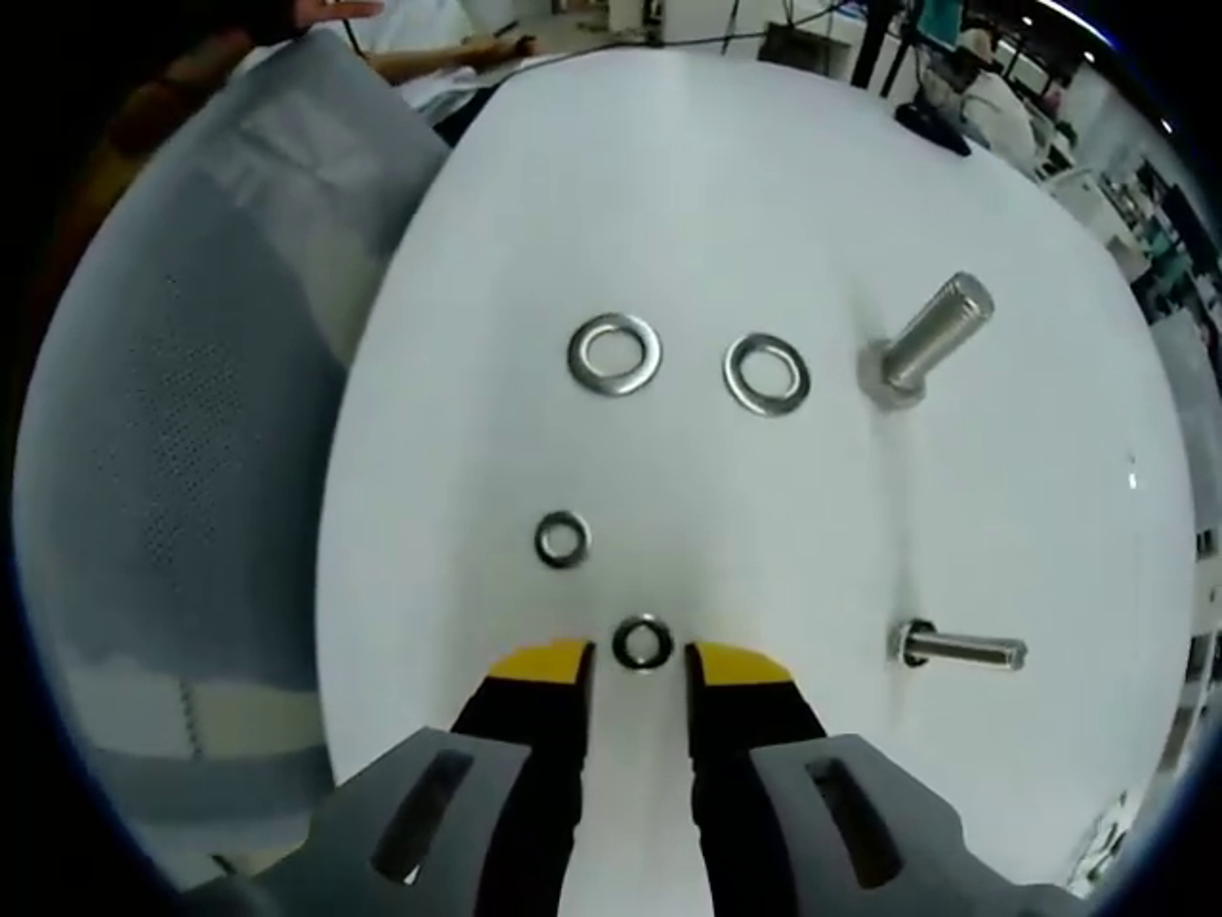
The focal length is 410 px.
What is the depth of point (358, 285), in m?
0.17
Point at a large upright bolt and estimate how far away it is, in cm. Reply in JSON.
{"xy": [930, 339], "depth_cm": 10.6}
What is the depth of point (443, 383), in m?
0.15
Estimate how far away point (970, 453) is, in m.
0.14
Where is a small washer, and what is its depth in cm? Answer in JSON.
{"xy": [640, 644], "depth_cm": 12.3}
